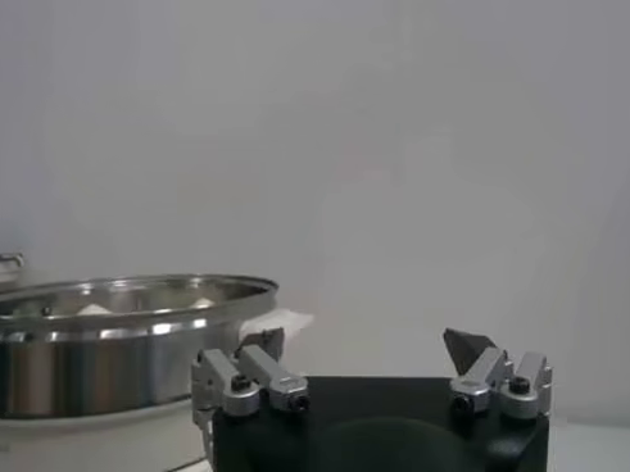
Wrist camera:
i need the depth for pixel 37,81 92.8 centimetres.
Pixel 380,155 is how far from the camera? 65.1 centimetres.
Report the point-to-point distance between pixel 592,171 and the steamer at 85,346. 59.2 centimetres.
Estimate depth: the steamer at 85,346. 30.5 centimetres.
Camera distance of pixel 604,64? 52.4 centimetres.
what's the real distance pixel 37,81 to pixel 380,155 75.8 centimetres.
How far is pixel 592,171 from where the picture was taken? 53.1 centimetres.
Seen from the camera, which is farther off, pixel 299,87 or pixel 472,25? Pixel 299,87.
